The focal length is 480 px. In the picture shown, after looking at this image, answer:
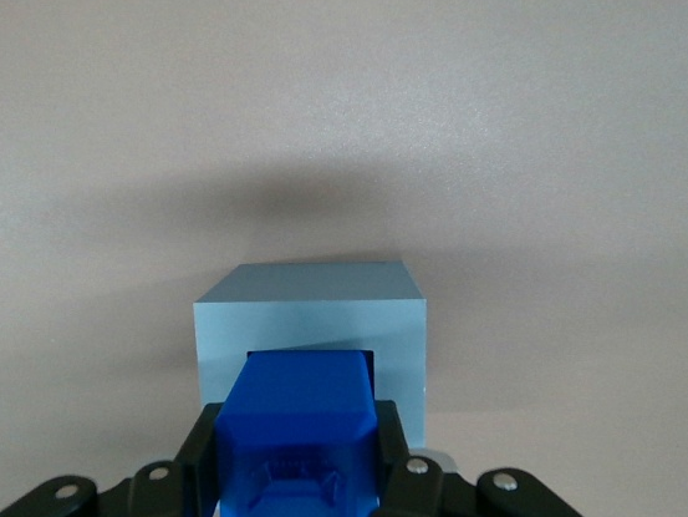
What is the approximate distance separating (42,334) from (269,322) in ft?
0.55

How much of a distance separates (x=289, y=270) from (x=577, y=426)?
0.19 meters

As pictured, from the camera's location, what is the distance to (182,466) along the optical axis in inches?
4.39

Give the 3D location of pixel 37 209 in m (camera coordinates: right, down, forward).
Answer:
(-0.171, -0.027, 0.261)

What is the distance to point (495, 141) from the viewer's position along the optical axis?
254mm

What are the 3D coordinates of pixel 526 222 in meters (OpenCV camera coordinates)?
(0.099, -0.020, 0.261)

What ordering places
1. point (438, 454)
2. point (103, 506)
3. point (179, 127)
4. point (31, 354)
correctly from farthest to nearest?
point (31, 354)
point (179, 127)
point (438, 454)
point (103, 506)

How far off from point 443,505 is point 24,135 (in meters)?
0.28

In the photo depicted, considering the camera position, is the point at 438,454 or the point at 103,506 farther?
the point at 438,454

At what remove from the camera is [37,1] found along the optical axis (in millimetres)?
243

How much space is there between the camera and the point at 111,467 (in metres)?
0.29

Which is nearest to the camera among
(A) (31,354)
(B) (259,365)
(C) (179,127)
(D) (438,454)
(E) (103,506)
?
(E) (103,506)

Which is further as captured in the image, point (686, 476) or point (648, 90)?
point (686, 476)

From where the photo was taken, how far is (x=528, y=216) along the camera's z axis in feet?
0.85

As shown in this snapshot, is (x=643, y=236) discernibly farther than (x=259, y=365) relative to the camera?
Yes

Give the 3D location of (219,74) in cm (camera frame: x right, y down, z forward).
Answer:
(-6.6, -9.7, 24.9)

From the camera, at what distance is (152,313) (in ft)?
0.89

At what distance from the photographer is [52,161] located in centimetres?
25.7

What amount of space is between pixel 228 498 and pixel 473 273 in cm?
17.7

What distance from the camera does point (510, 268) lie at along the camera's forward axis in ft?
0.87

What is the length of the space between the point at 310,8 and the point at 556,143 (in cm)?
14.7

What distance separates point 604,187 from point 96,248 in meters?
0.28

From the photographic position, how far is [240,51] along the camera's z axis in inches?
9.73
